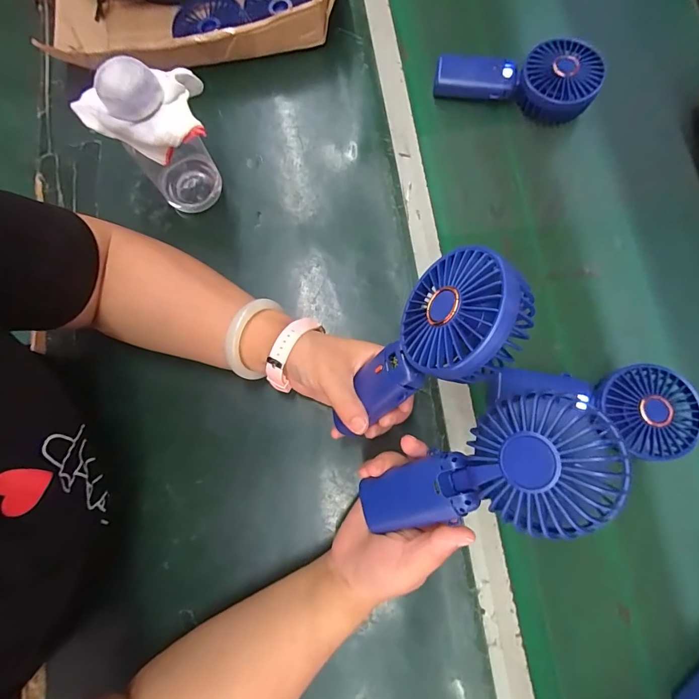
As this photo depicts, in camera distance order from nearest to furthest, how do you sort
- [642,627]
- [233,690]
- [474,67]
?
[233,690], [642,627], [474,67]

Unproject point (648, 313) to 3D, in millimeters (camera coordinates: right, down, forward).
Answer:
(325, -39, 431)

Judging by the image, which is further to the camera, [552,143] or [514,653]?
[552,143]

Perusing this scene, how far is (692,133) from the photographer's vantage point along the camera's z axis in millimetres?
480

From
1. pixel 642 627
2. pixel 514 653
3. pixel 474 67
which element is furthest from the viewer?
pixel 474 67

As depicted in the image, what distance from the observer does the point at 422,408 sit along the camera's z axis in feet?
1.295

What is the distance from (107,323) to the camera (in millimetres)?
358

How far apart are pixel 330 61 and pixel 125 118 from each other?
286 mm

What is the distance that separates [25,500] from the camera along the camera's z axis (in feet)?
0.776

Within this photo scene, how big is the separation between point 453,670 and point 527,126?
0.572 metres

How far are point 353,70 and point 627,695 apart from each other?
71.2 centimetres

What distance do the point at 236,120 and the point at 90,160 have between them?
6.84 inches

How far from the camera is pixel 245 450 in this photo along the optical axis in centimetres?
39.0

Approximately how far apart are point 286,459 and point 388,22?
21.35 inches

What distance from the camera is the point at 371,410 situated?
314 mm

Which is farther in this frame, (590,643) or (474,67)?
(474,67)

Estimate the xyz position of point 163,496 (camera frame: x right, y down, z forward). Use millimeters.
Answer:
(-177, 140, 377)

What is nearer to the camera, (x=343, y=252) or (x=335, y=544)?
(x=335, y=544)

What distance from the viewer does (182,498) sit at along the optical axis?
1.237 ft

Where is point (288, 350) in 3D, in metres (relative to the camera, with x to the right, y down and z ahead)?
(-0.053, 0.001, 0.344)

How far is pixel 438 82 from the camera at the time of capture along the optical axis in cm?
46.8

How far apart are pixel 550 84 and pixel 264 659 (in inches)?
24.87

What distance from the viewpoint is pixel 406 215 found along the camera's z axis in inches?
17.46
